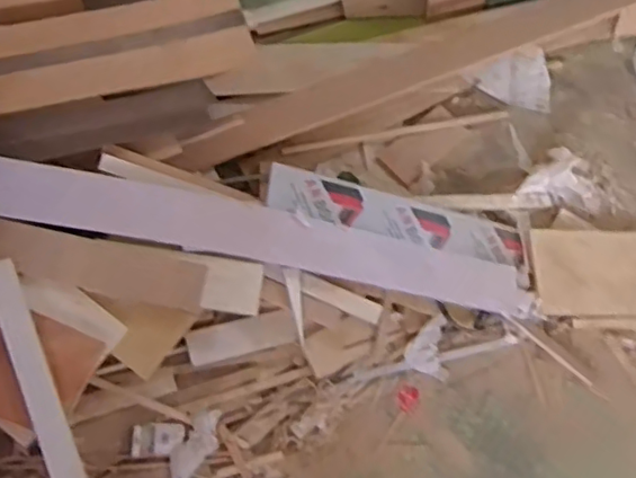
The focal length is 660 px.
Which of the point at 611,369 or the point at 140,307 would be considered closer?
the point at 140,307

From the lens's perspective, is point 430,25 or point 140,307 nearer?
point 140,307

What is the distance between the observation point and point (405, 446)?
140.8 cm

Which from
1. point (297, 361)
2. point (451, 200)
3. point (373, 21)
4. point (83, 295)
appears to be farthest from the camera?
point (373, 21)

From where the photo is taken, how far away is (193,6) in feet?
4.764

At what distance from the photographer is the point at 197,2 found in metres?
1.450

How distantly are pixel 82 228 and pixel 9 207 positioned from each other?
137mm

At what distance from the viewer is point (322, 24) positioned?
177.4 centimetres

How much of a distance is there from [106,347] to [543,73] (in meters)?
1.309

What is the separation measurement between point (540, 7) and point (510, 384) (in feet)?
3.354

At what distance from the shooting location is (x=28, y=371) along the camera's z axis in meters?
1.214

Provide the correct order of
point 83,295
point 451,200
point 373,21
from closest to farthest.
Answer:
1. point 83,295
2. point 451,200
3. point 373,21

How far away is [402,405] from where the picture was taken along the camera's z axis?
1.441 metres

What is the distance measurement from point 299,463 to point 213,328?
33.7 centimetres

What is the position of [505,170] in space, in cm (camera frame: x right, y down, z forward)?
(48.4, -17.6, 168.7)

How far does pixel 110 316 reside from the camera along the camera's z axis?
1.277 meters

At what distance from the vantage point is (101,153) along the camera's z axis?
1369 mm

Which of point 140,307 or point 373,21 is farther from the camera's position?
point 373,21

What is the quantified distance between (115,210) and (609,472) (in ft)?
3.903

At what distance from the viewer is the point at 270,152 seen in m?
1.563

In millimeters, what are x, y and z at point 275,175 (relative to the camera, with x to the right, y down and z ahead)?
(-93, -139, 1436)

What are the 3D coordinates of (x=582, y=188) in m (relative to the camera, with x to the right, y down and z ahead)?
(0.668, -0.126, 1.651)

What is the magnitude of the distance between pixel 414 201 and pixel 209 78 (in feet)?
1.823
